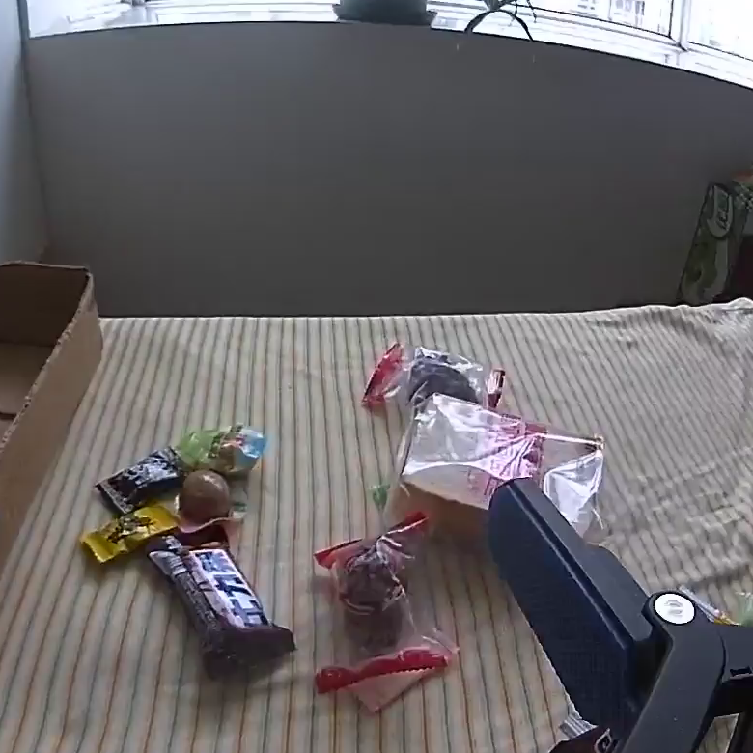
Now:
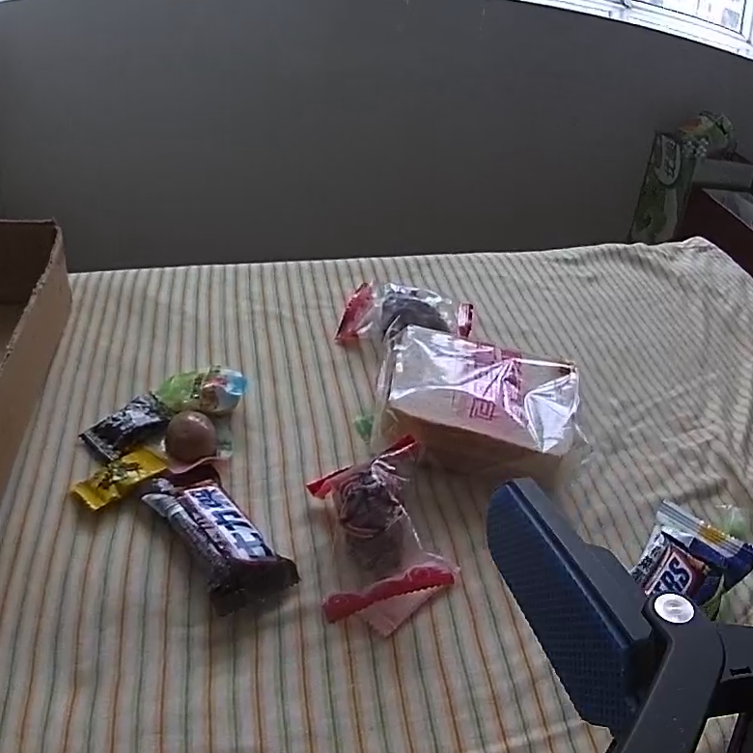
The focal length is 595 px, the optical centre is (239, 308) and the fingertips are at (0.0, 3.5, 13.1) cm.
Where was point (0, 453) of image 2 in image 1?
[16, 496]
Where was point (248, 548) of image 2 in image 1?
[244, 616]
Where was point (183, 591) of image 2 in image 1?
[179, 650]
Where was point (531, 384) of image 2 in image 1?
[552, 462]
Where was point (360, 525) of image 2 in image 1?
[358, 602]
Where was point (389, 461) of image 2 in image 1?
[396, 538]
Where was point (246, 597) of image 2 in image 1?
[238, 663]
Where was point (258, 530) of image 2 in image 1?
[258, 597]
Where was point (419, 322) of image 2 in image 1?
[446, 390]
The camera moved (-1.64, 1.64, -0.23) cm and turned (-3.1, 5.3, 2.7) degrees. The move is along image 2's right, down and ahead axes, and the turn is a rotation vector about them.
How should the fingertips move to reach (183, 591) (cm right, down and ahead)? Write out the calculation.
Match in image 1: (179, 650)
Lens distortion: significant, but it mostly cancels in the depth
Without the rotation = (179, 650) rotated by (3.1, -5.3, -2.7) degrees = (141, 616)
Shift in x = 141 - 183 = -42 px
Pixels from centre = 141 - 239 = -98 px
Depth = (focal length × move right - pixels from centre × move ahead) / shift = (595 × (-1.64) - (-98) × (-0.23)) / (-42) = (-975.8 - 22.54) / (-42) = -998.34 / (-42) = 23.8 cm
Right of the camera ≈ -2.4 cm
Down from the camera ≈ 12.3 cm
From the fingertips = (right, down, depth) - fingertips = (-2.4, 12.3, 23.8) - (0.0, 3.5, 13.1) = (-2.4, 8.8, 10.7) cm
Would closing now pinch that exact spot? no
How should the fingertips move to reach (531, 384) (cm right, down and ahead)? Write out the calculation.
Match in image 1: (552, 462)
Lens distortion: too large to triangulate
Estimated depth ≈ 28.4 cm
Right of the camera ≈ 15.4 cm
Down from the camera ≈ 4.0 cm
From the fingertips = (right, down, depth) - fingertips = (15.4, 4.0, 28.4) - (0.0, 3.5, 13.1) = (15.4, 0.5, 15.3) cm
Would closing now pinch that exact spot? no
